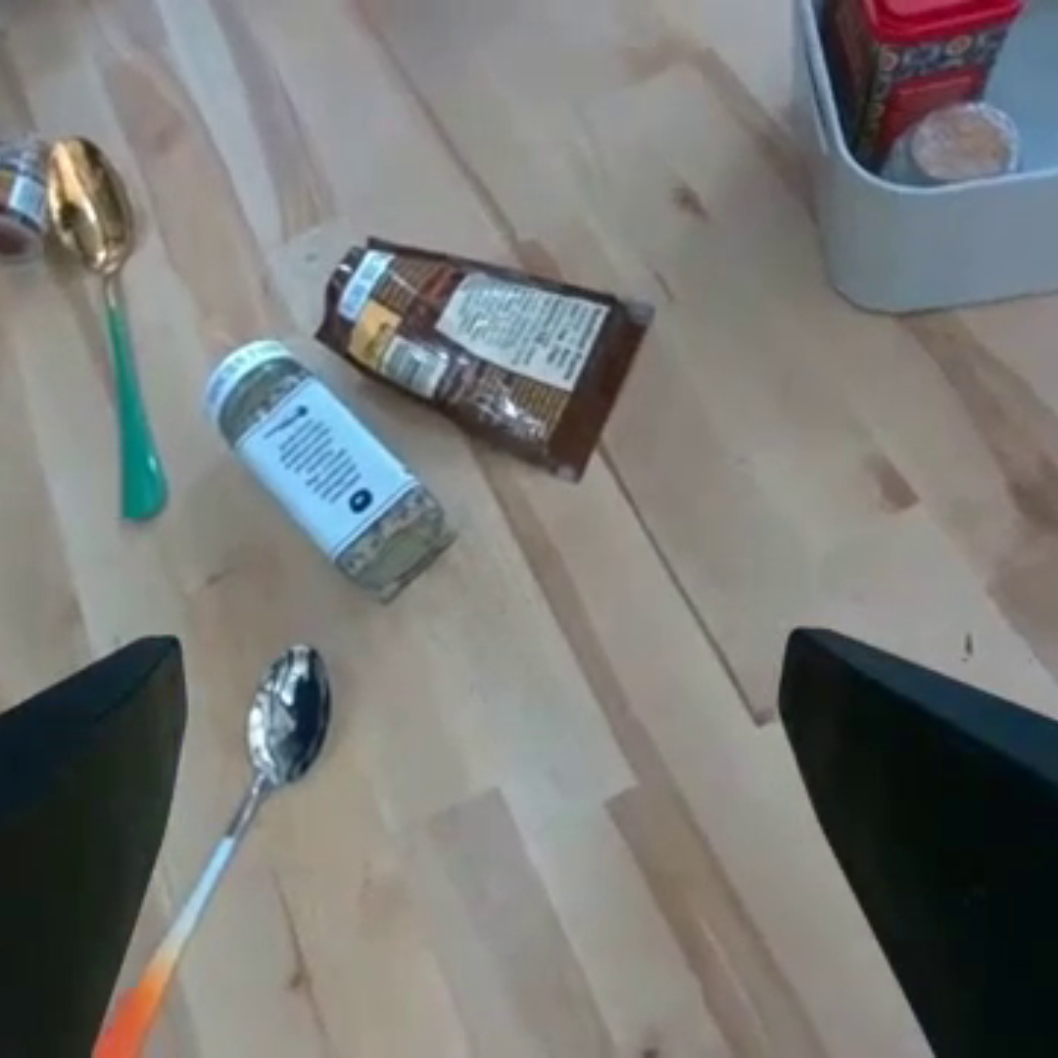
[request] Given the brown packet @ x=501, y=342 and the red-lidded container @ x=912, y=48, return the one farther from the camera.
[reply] The brown packet.
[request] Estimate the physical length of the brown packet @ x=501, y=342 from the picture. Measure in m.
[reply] 0.122 m.
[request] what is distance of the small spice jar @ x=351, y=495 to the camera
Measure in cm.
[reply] 34.2 cm.
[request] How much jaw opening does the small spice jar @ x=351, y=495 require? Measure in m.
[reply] 0.041 m.
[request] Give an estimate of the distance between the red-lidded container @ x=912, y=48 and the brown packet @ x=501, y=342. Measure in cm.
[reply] 17.0 cm.
